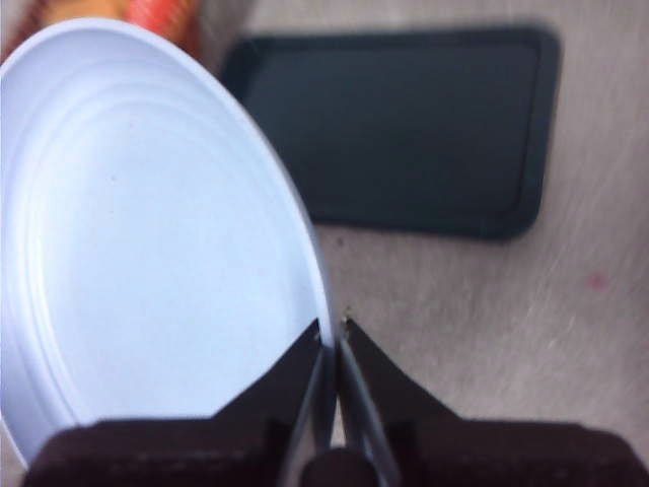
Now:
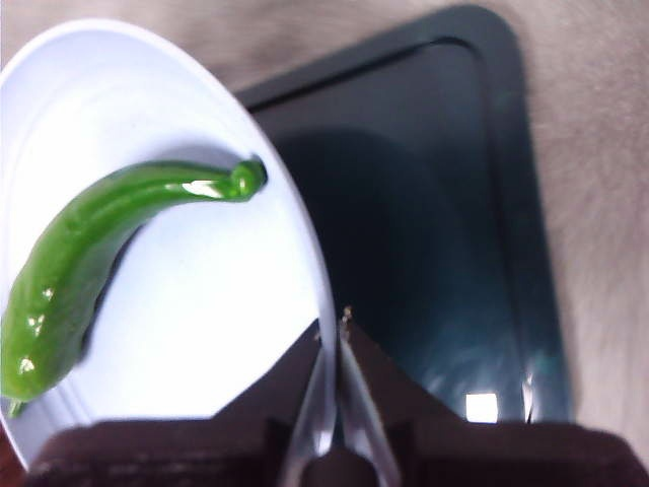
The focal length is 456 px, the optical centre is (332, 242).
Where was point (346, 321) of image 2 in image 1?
on the gripper
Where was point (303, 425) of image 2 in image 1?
on the gripper
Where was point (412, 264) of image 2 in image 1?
[469, 135]
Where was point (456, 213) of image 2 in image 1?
[503, 115]
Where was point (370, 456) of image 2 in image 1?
on the gripper
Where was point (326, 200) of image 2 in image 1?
[427, 95]
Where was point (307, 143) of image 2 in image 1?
[426, 64]
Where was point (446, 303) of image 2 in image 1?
[482, 157]
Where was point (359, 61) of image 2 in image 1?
[473, 31]
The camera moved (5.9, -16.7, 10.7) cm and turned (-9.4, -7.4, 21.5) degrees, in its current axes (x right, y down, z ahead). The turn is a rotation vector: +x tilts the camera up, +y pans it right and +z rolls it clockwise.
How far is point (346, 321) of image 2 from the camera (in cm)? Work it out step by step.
Same point in image 1: it moves with the camera, so can't triangulate
Depth by eye ≈ 12.6 cm
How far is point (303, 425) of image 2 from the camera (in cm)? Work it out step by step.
Same point in image 1: it moves with the camera, so can't triangulate
Depth by eye ≈ 8.7 cm
